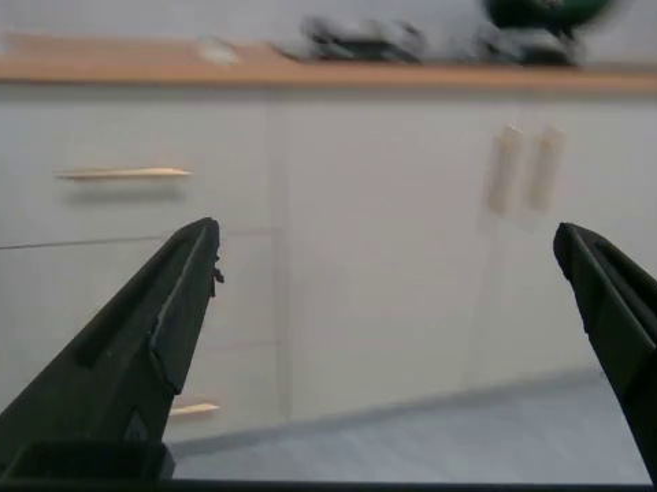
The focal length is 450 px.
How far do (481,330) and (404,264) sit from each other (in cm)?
31.2

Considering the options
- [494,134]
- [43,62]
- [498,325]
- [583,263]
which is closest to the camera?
[583,263]

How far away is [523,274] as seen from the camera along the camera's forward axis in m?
0.98

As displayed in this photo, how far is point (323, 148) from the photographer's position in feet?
2.38

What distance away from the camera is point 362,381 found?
3.388ft

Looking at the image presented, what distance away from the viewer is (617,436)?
40.86 inches

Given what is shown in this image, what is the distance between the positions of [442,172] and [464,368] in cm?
55.7

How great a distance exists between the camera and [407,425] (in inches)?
41.73

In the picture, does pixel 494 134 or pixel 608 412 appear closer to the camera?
pixel 494 134

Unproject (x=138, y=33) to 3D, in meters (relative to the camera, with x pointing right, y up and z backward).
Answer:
(-0.456, 0.515, -1.101)

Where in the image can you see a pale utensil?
(216, 51)

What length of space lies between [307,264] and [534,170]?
475 millimetres

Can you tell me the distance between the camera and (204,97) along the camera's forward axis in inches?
25.19

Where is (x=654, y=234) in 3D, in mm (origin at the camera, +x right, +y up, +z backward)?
(772, 27, -1002)

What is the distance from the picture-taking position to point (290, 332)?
90.0 cm

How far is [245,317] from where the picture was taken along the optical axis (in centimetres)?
84.5

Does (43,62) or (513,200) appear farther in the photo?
(513,200)

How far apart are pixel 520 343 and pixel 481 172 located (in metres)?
0.53
